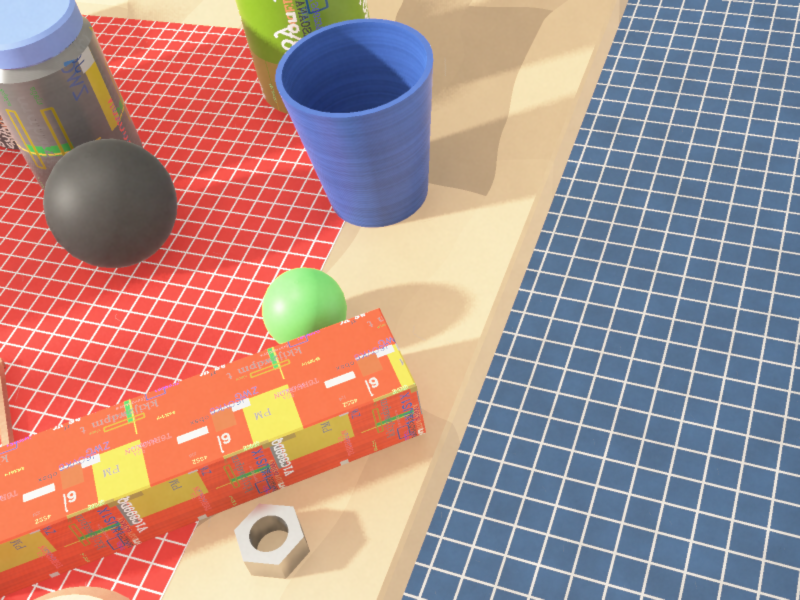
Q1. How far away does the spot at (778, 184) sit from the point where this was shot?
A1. 152.0 centimeters

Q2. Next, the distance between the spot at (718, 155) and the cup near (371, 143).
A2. 124.0 centimeters

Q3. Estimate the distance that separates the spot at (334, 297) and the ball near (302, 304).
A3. 1.6 centimeters

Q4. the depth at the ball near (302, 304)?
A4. 44.4 centimeters

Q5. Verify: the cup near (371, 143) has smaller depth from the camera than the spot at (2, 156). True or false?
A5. true

